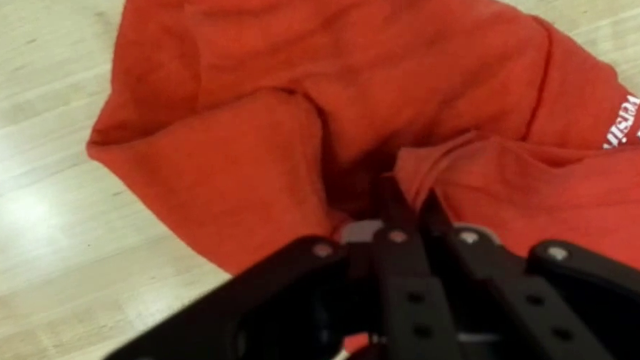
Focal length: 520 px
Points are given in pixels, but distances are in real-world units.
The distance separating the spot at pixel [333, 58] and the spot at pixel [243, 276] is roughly 102mm.
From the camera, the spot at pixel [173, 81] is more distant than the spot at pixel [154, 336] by 126mm.
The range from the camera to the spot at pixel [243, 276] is 108mm.
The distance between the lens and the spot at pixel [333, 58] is 186mm.
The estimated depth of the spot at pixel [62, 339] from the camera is 305mm.
